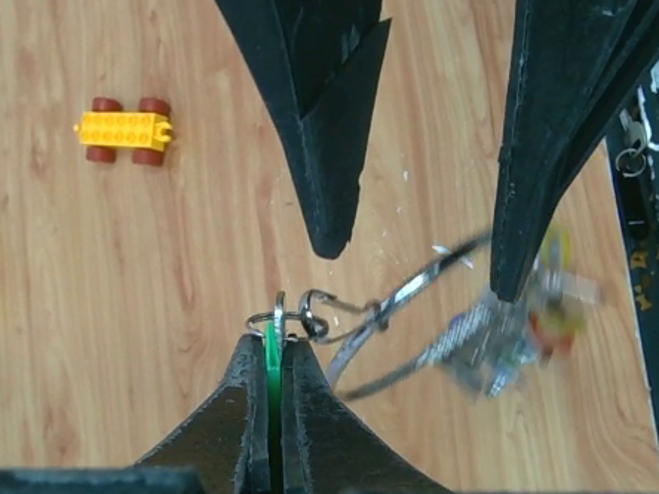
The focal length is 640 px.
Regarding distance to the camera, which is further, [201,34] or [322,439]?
[201,34]

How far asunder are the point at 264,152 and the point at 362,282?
145 millimetres

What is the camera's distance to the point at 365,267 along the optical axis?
1.658 ft

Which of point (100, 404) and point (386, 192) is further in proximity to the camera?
point (100, 404)

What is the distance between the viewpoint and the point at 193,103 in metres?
0.595

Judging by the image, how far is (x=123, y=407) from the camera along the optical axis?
612 millimetres

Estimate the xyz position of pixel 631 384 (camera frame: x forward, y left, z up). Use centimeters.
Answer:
(41.7, -19.1, -8.8)

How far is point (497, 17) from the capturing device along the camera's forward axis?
472mm

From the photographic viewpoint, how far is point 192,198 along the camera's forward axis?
589 mm

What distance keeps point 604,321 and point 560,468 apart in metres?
0.102

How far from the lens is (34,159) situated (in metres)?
0.695

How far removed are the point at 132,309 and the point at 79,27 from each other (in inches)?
12.25

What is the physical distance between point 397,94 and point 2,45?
0.510 m

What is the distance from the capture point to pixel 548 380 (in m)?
0.440

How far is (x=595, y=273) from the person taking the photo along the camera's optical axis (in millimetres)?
432

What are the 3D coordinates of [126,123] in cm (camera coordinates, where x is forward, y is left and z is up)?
(59.2, 19.0, 11.5)

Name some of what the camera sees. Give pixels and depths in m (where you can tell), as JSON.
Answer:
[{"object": "keyring", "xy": [397, 312]}, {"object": "green tag", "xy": [272, 371], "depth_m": 0.116}]

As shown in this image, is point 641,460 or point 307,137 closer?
point 307,137
